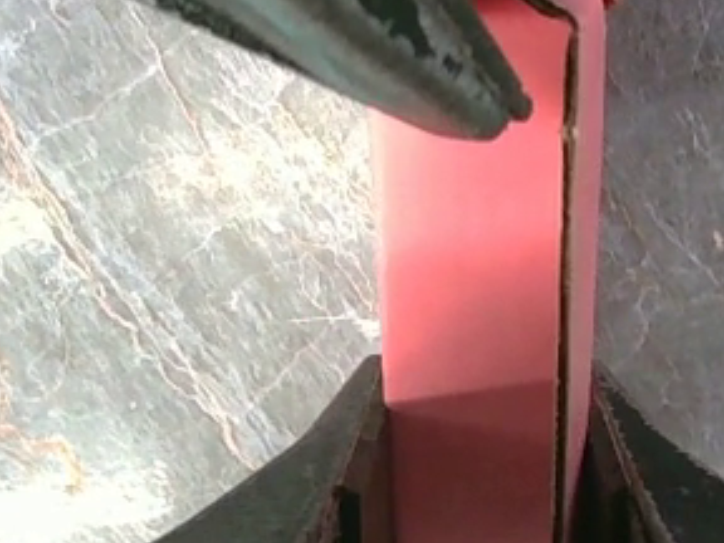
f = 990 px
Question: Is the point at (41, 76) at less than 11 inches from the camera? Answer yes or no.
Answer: yes

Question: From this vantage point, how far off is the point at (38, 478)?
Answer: about 9.9 inches

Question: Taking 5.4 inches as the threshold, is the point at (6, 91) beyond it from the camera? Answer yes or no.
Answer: yes

